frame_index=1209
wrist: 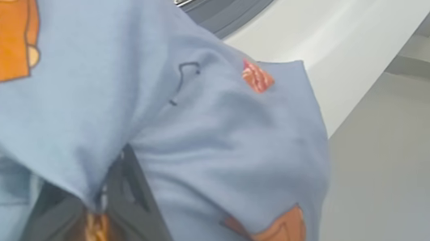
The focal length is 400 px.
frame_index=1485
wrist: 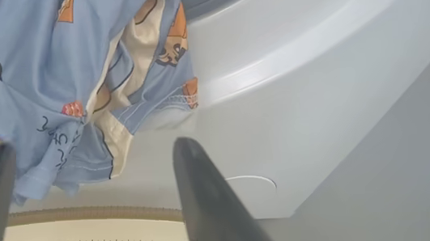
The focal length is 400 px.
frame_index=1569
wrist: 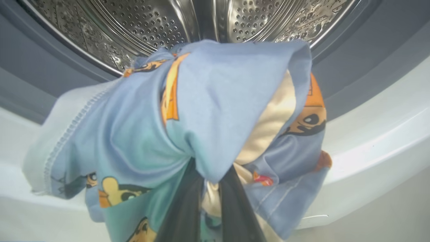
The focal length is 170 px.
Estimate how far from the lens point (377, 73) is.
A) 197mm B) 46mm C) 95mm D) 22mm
C) 95mm
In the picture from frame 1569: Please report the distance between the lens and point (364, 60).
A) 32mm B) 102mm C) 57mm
B) 102mm
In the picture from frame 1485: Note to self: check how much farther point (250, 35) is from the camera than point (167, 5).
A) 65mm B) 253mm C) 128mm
A) 65mm
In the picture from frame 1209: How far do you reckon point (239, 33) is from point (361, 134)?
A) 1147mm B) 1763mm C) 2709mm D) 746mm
D) 746mm
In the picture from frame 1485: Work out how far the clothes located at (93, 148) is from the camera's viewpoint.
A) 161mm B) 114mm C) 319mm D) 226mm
D) 226mm
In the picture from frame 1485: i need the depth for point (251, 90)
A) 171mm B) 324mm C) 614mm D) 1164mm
B) 324mm
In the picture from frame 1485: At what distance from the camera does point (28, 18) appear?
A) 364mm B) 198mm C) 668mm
B) 198mm
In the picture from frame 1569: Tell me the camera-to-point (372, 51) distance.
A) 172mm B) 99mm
B) 99mm
